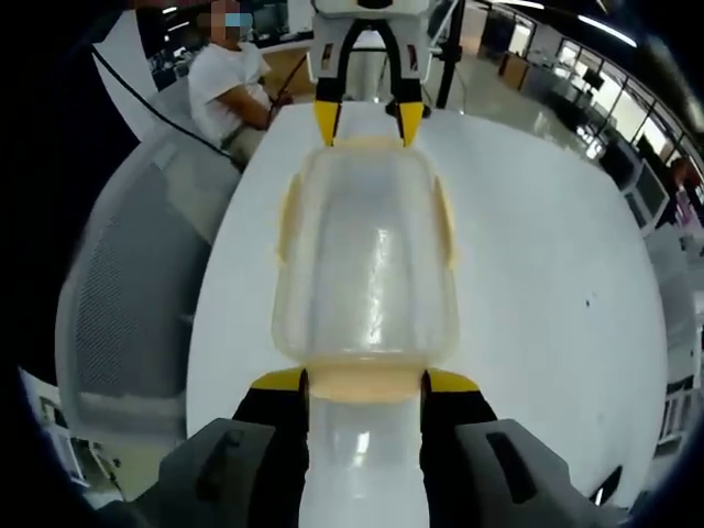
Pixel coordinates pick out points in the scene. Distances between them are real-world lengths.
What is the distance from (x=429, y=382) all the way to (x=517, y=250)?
0.28m

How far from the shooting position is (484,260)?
0.901 feet

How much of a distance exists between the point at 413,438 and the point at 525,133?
73.8 centimetres

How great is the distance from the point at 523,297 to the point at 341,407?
25.8 centimetres

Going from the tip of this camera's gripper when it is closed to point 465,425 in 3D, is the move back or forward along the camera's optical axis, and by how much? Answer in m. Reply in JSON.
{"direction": "back", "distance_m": 0.070}

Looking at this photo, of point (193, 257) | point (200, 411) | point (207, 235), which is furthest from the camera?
point (207, 235)

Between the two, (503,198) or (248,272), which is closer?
(248,272)

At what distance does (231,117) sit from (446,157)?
0.80m

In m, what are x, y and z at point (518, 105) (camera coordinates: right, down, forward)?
(2.454, -2.546, 2.339)

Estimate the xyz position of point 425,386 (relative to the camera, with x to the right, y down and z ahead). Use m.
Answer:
(0.029, 0.054, 0.093)

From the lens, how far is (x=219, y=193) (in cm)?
31.8

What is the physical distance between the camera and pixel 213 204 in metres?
0.31

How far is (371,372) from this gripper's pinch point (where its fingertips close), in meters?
0.01

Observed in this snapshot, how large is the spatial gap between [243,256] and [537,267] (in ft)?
1.34

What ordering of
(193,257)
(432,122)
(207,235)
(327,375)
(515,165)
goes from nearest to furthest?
(327,375)
(193,257)
(207,235)
(515,165)
(432,122)

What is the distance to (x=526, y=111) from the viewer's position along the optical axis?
2.26 m

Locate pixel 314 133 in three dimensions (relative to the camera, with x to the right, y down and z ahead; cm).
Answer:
(-9.2, -25.9, 39.1)

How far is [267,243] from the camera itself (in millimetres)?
283

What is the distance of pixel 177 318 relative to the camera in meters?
0.23

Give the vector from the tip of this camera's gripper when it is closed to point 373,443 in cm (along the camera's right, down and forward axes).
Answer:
(0.1, 12.2, 5.8)

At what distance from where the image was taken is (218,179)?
1.037ft

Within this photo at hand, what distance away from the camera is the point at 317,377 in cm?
11.2

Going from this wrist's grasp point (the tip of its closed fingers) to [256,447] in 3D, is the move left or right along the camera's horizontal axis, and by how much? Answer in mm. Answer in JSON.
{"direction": "left", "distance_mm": 40}

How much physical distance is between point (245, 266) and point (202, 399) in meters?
0.18

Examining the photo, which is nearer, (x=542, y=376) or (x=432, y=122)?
(x=542, y=376)

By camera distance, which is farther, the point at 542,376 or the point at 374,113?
the point at 374,113

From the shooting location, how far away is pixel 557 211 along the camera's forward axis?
1.064 ft
